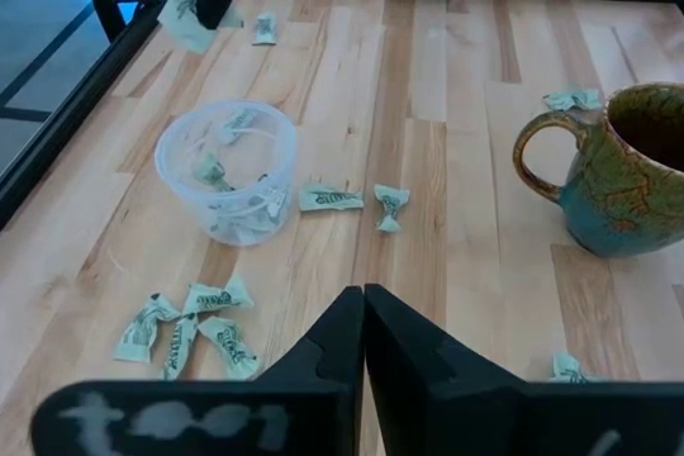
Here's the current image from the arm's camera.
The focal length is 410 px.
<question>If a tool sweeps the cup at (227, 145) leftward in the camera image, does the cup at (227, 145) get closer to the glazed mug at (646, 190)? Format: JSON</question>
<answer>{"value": "no"}</answer>
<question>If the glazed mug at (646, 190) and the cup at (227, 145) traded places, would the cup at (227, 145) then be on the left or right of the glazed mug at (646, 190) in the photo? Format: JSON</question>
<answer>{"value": "right"}</answer>
